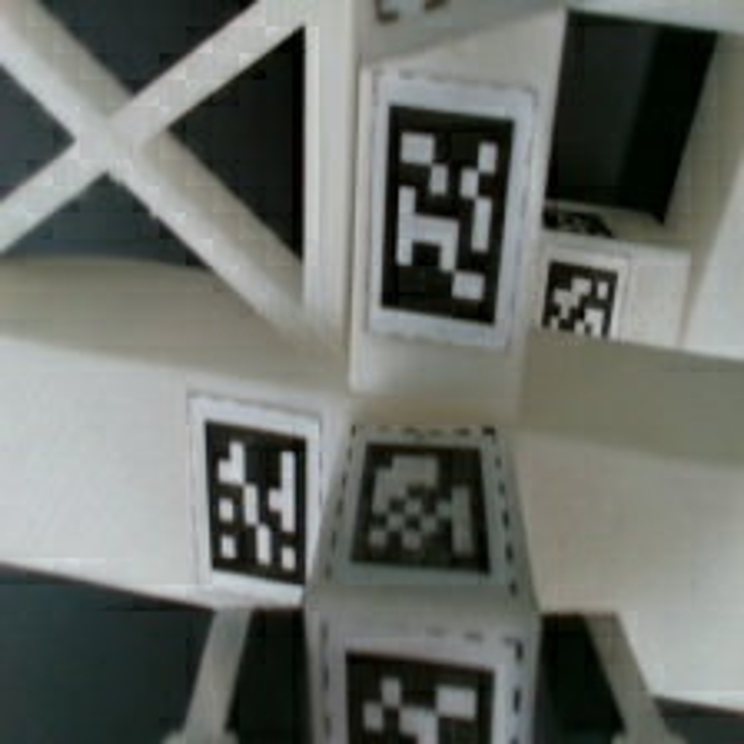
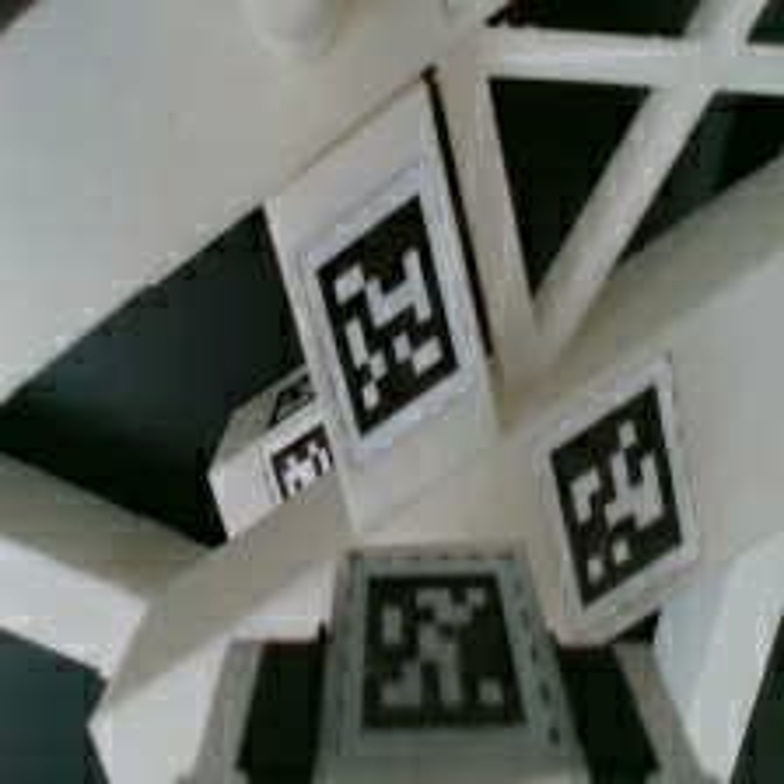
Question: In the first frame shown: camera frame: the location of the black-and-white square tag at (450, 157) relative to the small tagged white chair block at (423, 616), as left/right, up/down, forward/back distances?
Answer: Right: 0.6 centimetres, up: 3.6 centimetres, forward: 2.0 centimetres

